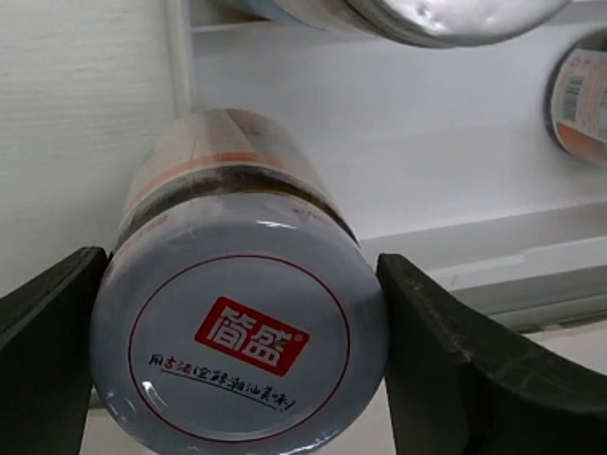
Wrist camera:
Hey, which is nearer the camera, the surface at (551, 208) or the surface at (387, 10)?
That would be the surface at (387, 10).
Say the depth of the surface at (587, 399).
I'd estimate 7 centimeters.
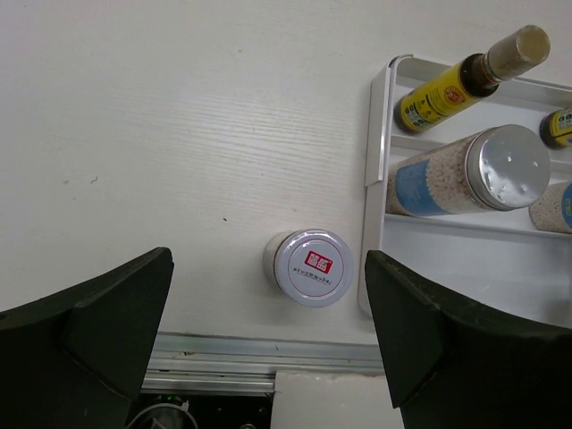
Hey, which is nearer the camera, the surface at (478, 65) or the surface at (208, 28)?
That would be the surface at (478, 65).
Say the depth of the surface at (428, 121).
I'd estimate 34 centimeters.
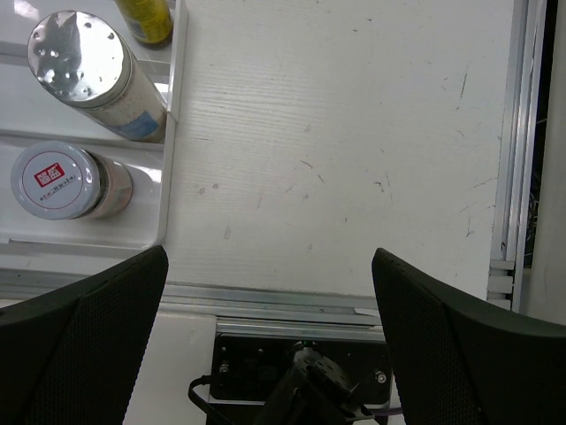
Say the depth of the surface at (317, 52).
I'd estimate 38 centimeters.
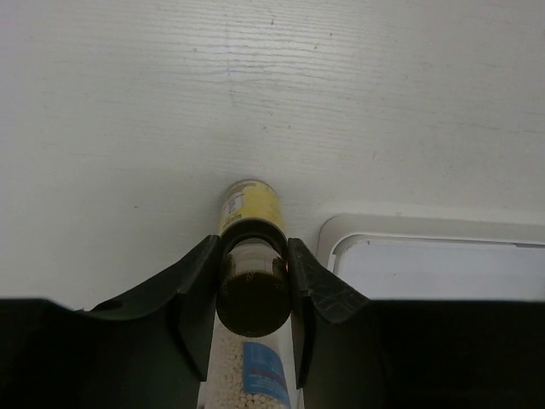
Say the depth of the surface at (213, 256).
I'd estimate 13 centimeters.
